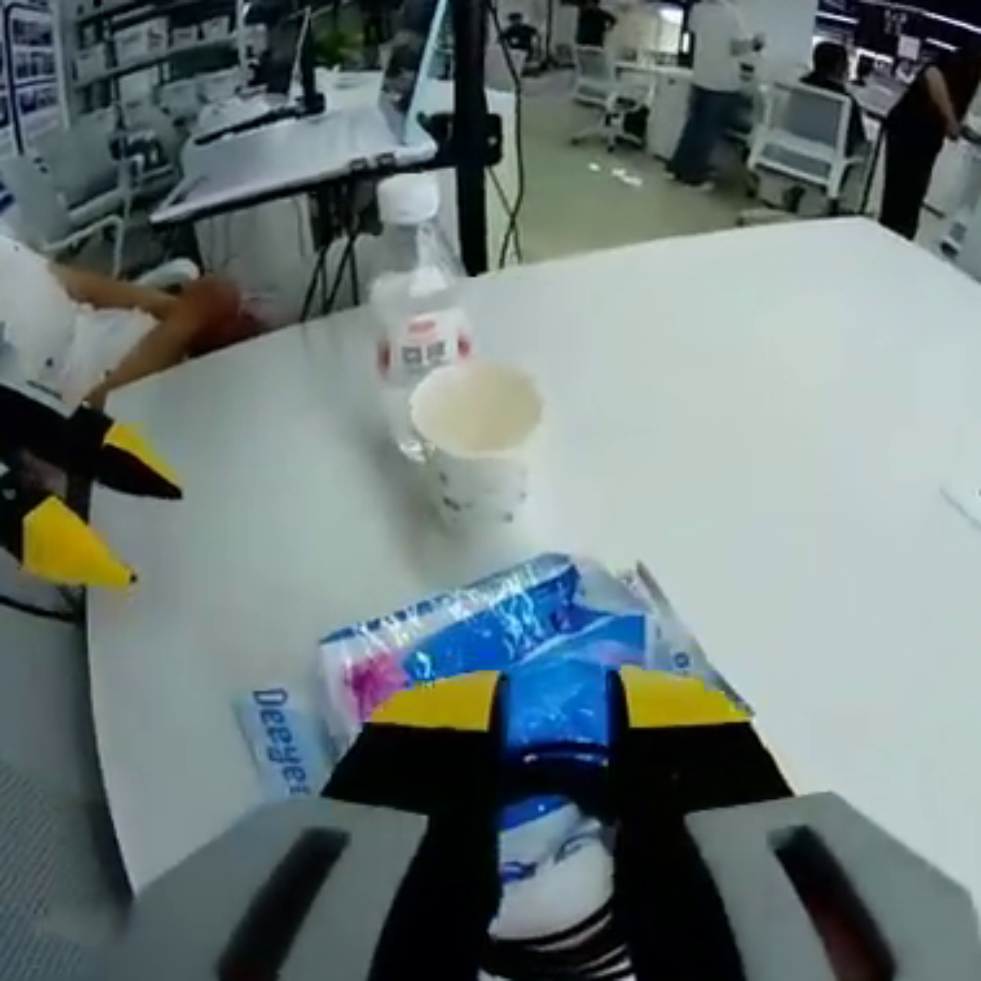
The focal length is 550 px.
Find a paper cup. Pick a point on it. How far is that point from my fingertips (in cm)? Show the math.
Where the fingertips would meet: pixel (588, 650), depth ~ 12.8 cm
Paper cup: pixel (474, 415), depth ~ 28.9 cm
Forward = object depth - fingertip depth = 28.9 - 12.8 = 16.1 cm
Right of the fingertips ~ -4.7 cm
Down from the fingertips ~ -6.1 cm
Distance = sqrt(forward**2 + right**2 + down**2) = sqrt(16.1**2 + (-4.7)**2 + (-6.1)**2) = 17.8 cm
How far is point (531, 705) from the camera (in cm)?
20.3
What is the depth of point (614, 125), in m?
3.999
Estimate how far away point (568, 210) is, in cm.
296.3
